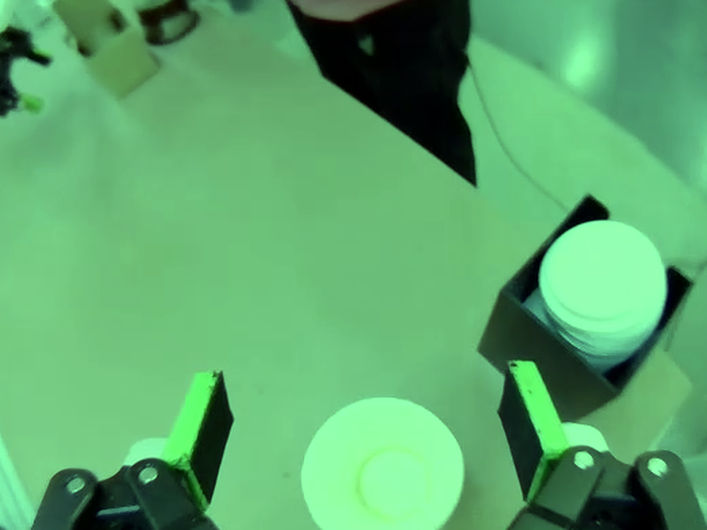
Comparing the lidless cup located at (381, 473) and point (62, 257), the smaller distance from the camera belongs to the lidless cup located at (381, 473).
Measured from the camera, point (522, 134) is 161.6 cm away.
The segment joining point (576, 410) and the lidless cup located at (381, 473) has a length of 17.7 cm.
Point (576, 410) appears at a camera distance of 34.4 cm.
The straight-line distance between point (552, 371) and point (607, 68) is 188.0 cm.
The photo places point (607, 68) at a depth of 173.1 cm.
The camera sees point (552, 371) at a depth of 33.9 cm.
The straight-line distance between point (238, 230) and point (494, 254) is 27.3 cm.
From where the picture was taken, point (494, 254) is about 48.2 cm away.
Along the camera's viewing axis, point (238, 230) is 53.0 cm out.
